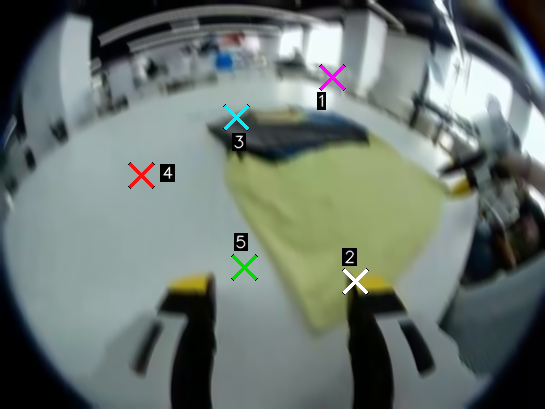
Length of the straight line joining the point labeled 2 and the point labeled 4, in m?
0.290
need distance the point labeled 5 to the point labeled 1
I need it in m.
2.737
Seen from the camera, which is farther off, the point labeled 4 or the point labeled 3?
point labeled 3
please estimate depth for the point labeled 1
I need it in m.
2.052
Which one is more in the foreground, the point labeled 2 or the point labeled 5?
point labeled 2
